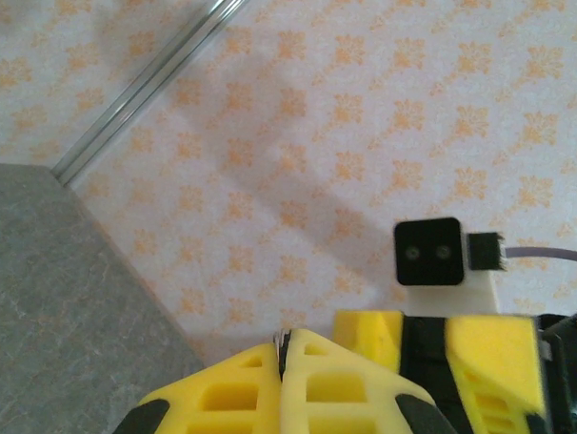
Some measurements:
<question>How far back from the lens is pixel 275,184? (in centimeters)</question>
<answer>around 64.3 cm</answer>
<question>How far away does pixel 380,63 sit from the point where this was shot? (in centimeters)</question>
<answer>around 59.6 cm</answer>
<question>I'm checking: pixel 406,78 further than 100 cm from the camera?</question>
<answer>no</answer>
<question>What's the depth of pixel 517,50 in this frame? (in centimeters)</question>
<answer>around 55.8 cm</answer>
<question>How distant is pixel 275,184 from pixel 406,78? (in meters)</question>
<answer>around 0.268 m</answer>
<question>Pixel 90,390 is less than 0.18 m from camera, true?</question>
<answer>no</answer>
